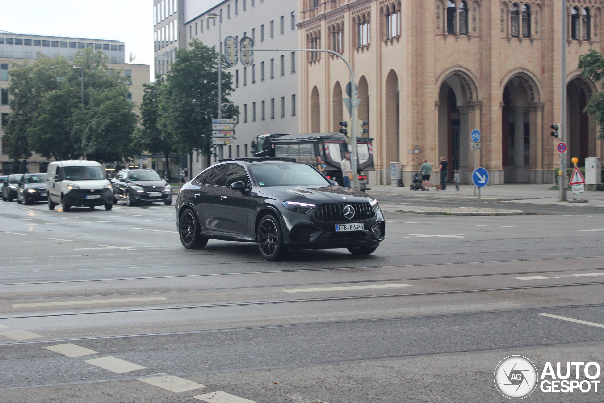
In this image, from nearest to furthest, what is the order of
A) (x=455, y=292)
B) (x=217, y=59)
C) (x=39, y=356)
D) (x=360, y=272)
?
(x=39, y=356)
(x=455, y=292)
(x=360, y=272)
(x=217, y=59)

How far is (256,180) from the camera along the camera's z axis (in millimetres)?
11711

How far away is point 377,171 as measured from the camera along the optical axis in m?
50.4

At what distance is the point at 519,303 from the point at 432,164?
40.2 meters

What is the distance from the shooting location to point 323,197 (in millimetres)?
10742

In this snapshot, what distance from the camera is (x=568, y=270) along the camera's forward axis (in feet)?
32.2

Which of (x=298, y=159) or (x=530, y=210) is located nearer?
(x=530, y=210)

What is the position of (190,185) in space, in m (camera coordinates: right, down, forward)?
(-2.02, -0.29, 13.34)

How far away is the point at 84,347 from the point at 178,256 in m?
6.45

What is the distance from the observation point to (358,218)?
1080 centimetres

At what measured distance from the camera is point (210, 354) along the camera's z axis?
17.5ft

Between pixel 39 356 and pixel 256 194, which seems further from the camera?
pixel 256 194

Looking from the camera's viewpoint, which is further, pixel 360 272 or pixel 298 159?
pixel 298 159

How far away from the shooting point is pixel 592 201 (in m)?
29.2

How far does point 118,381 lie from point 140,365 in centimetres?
41

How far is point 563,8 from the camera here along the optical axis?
94.4 feet

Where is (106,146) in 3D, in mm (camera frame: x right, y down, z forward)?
(-17613, -4923, 66250)

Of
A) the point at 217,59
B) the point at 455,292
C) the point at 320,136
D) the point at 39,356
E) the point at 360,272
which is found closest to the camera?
the point at 39,356

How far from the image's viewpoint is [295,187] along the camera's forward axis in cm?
1140

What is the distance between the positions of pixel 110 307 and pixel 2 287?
227 centimetres

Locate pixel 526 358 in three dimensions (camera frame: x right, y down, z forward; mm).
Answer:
(1573, 1100, 5129)

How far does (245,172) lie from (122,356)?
6.89m

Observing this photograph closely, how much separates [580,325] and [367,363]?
230cm
